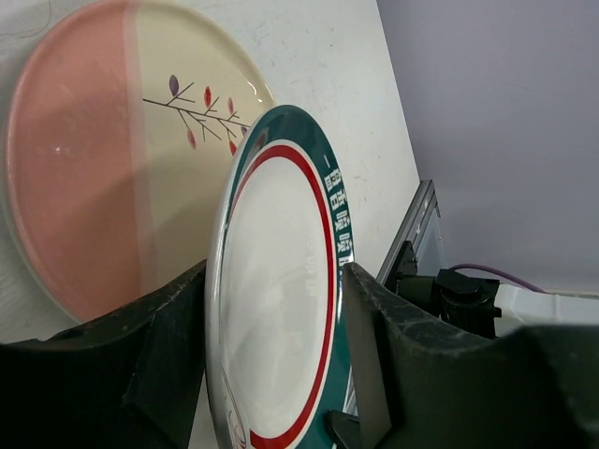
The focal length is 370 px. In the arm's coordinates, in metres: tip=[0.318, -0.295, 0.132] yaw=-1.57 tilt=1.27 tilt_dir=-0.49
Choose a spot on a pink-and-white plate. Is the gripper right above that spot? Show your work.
Pink-and-white plate: pixel (85, 168)
Going straight down, the gripper lands at: (239, 269)
Gap right in the image ≈ -0.034 m
Gap up in the image ≈ 0.049 m
Image right, in the arm's axes = (cos(yaw), sin(yaw)) = (cos(-1.57), sin(-1.57)) = (0.001, -1.000)
Image up, in the arm's axes = (-sin(yaw), cos(yaw)) = (1.000, 0.001)
Move = gap right × image right + gap up × image up = -0.034 × (0.001, -1.000) + 0.049 × (1.000, 0.001) = (0.049, 0.034) m
Goal = tip + move = (0.318, -0.295) + (0.049, 0.034) = (0.367, -0.261) m
Distance to move = √(0.049² + 0.034²) = 0.060 m
Lined up (within 0.02 m)? 0.060 ≥ 0.02, so no
